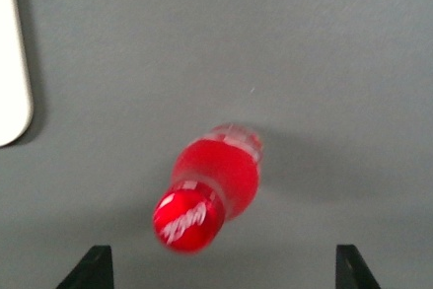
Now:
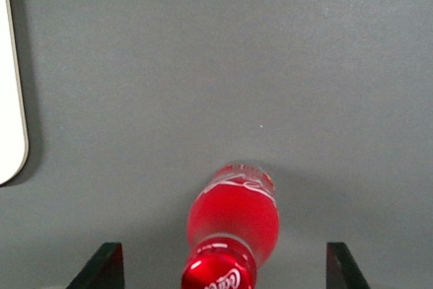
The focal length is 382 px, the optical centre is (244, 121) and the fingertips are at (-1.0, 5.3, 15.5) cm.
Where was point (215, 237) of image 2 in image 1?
[185, 181]
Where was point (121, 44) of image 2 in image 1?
[117, 10]
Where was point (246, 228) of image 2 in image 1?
[220, 176]
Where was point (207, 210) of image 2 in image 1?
[187, 159]
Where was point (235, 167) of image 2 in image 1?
[223, 127]
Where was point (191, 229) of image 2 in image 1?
[171, 179]
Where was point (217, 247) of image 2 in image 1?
[187, 187]
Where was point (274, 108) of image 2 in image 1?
[265, 73]
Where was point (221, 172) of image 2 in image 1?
[212, 133]
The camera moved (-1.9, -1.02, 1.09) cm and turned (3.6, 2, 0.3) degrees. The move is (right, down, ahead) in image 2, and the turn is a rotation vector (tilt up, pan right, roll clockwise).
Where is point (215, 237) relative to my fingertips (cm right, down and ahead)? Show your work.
Match in image 1: (185, 181)
Lens distortion: small
Without the rotation = (185, 181) rotated by (-3.6, -2, -0.3) degrees = (171, 207)
Parallax in x = 171 - 215 = -44 px
Pixels from centre = 171 - 244 = -73 px
Depth = (focal length · move right - pixels from centre · move ahead) / parallax = (382 · (-1.9) - (-73) · 1.09) / (-44) = (-725.8 - (-79.57)) / (-44) = -646.23 / (-44) = 14.7 cm
Right of the camera = (x - centre x) · depth / focal length = (215 - 244) · 14.7 / 382 = -1.1 cm
Down from the camera = (y - centre y) · depth / focal length = (237 - 121) · 14.7 / 382 = 4.5 cm
Offset = (right, down, depth) - fingertips = (-1.1, 4.5, 14.7) - (-1.0, 5.3, 15.5) = (-0.1, -0.8, -0.8) cm
If I closed now, would that point be between the fingertips? yes
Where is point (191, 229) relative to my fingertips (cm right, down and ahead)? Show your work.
Match in image 1: (171, 179)
Lens distortion: small
Without the rotation = (171, 179) rotated by (-3.6, -2, -0.3) degrees = (157, 205)
Parallax in x = 157 - 191 = -34 px
Pixels from centre = 157 - 244 = -87 px
Depth = (focal length · move right - pixels from centre · move ahead) / parallax = (382 · (-1.9) - (-87) · 1.09) / (-34) = (-725.8 - (-94.83)) / (-34) = -630.97 / (-34) = 18.6 cm
Right of the camera = (x - centre x) · depth / focal length = (191 - 244) · 18.6 / 382 = -2.6 cm
Down from the camera = (y - centre y) · depth / focal length = (229 - 121) · 18.6 / 382 = 5.3 cm
Offset = (right, down, depth) - fingertips = (-2.6, 5.3, 18.6) - (-1.0, 5.3, 15.5) = (-1.6, 0.0, 3.1) cm
If I closed now, would that point be between the fingertips? no
